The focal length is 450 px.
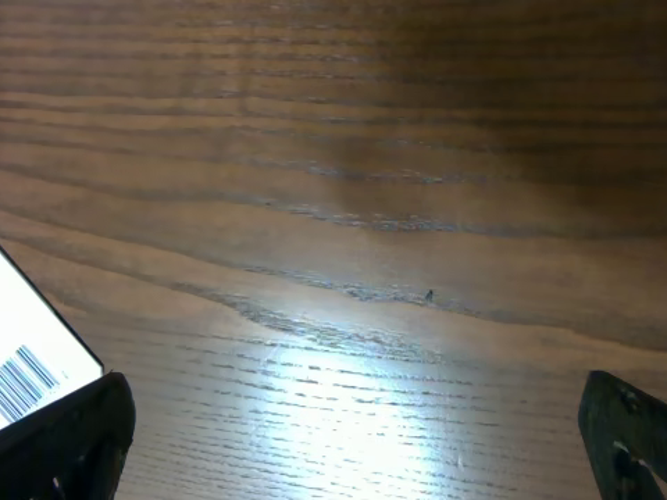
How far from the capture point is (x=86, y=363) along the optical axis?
196 mm

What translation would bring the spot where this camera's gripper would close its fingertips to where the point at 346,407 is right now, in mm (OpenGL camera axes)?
(2, -26, -77)

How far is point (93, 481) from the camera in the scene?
85 millimetres

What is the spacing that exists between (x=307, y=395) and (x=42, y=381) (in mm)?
120

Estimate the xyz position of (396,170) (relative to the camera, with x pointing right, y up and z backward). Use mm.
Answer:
(22, 27, -153)

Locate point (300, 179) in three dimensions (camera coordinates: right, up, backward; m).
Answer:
(-0.011, 0.025, -0.161)

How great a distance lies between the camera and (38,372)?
20.0 cm

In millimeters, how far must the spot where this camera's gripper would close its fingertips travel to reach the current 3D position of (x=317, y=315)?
75

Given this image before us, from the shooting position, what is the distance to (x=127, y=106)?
0.17m

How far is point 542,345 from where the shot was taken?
150 mm

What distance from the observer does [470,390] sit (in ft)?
0.52

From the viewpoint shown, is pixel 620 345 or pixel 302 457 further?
pixel 302 457

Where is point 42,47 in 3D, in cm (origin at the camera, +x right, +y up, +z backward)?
(-11.3, 7.9, -17.8)

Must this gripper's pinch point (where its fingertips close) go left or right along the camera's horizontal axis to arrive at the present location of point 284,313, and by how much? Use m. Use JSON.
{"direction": "left", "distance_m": 0.022}

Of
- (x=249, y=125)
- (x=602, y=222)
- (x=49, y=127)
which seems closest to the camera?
(x=602, y=222)

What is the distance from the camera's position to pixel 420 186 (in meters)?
0.15

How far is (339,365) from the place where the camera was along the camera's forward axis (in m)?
0.17

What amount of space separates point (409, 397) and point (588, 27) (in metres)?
0.14

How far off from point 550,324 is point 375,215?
0.228 ft

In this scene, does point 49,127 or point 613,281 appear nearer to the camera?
point 613,281

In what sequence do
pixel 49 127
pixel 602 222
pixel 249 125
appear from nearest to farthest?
1. pixel 602 222
2. pixel 249 125
3. pixel 49 127

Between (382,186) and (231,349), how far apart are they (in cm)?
8.7

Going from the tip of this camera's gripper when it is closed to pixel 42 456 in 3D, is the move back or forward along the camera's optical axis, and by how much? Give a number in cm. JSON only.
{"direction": "back", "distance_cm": 2.5}

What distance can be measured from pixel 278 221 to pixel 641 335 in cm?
12.8

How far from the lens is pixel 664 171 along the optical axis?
0.13 metres

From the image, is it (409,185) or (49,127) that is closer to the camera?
(409,185)

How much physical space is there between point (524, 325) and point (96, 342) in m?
0.17
